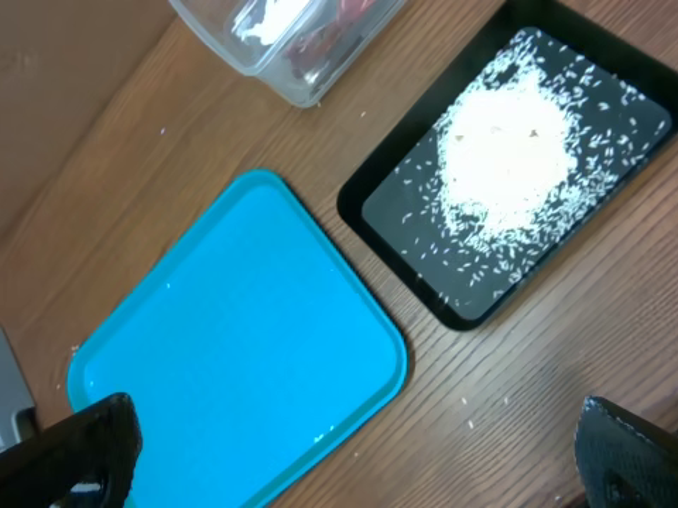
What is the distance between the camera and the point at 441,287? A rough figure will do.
approx. 44 cm

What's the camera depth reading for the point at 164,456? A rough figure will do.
approx. 55 cm

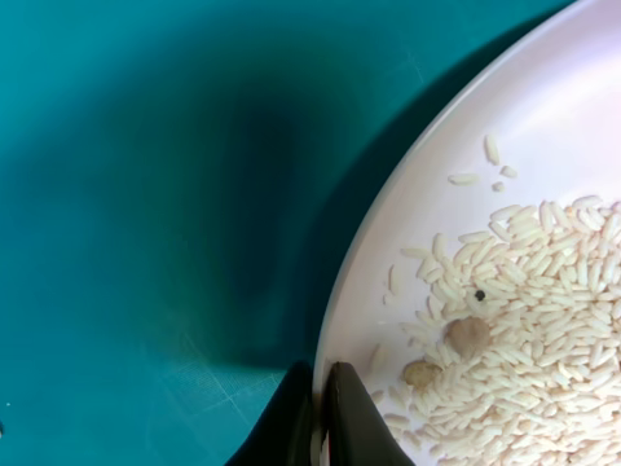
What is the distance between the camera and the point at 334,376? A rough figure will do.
approx. 8 cm

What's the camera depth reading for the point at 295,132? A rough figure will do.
approx. 9 cm

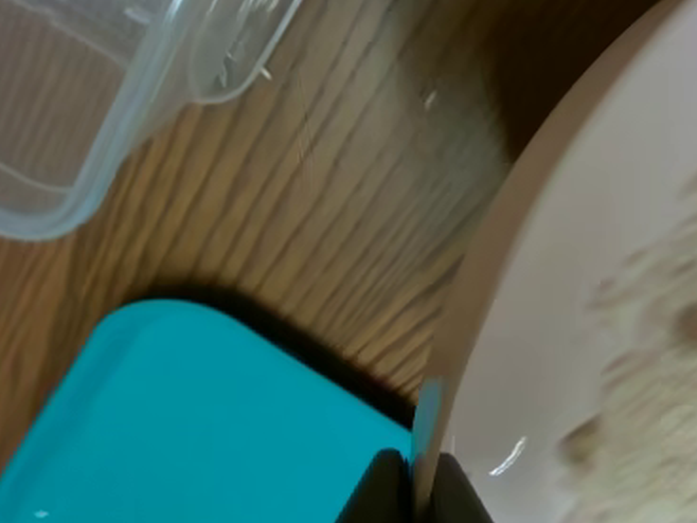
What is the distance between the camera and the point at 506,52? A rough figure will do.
approx. 20 cm

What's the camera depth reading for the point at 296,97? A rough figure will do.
approx. 23 cm

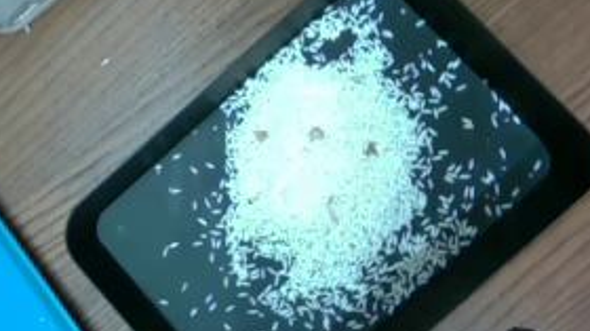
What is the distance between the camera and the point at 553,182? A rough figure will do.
approx. 46 cm

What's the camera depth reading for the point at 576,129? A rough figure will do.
approx. 46 cm

